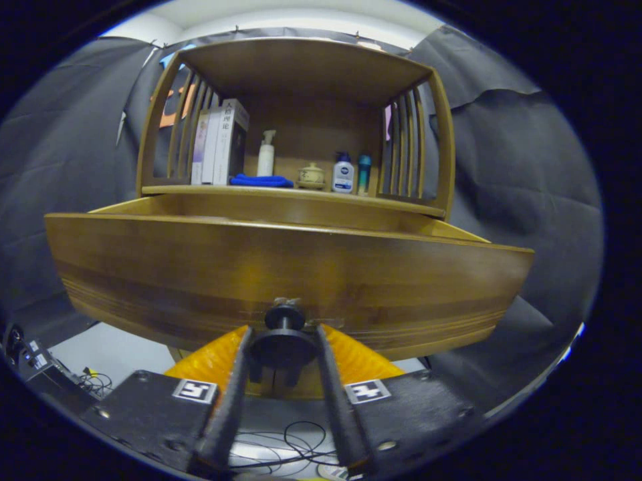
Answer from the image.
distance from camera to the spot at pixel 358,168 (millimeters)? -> 507 mm
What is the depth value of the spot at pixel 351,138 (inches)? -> 19.2 in
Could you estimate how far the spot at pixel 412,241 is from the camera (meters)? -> 0.121 m
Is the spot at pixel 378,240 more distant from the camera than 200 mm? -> no
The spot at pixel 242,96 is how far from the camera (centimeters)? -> 41.9 cm
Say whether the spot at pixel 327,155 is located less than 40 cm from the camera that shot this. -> no
